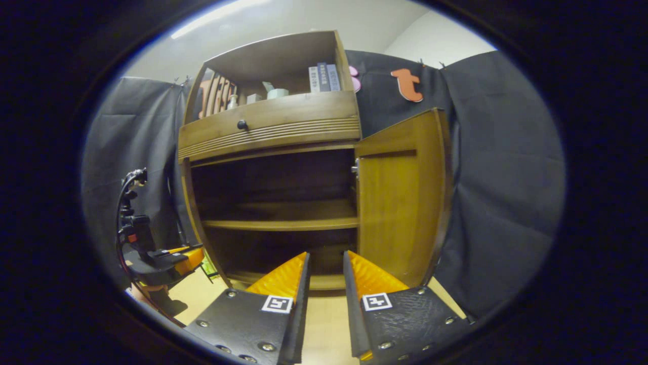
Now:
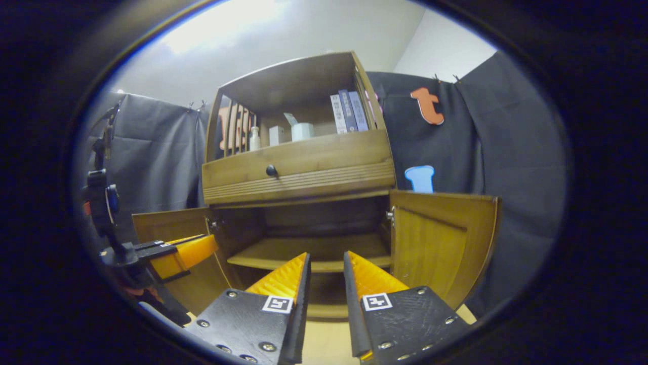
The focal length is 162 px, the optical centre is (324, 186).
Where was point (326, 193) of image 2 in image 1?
[292, 145]
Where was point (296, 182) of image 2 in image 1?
[265, 134]
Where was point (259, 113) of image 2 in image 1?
[239, 84]
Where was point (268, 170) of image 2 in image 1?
[239, 124]
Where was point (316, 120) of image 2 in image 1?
[293, 90]
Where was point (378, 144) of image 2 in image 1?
[346, 102]
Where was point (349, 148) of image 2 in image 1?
[317, 104]
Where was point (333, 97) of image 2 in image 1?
[311, 68]
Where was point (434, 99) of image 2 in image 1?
[415, 80]
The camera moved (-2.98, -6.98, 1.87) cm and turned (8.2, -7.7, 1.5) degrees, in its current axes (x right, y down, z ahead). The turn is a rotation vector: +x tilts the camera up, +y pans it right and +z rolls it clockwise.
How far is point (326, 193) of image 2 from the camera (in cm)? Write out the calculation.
In image 1: (292, 145)
Lens distortion: too large to triangulate
Depth by eye ≈ 34.8 cm
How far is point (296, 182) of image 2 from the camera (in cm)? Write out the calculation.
In image 1: (265, 134)
Lens distortion: too large to triangulate
Depth by eye ≈ 34.6 cm
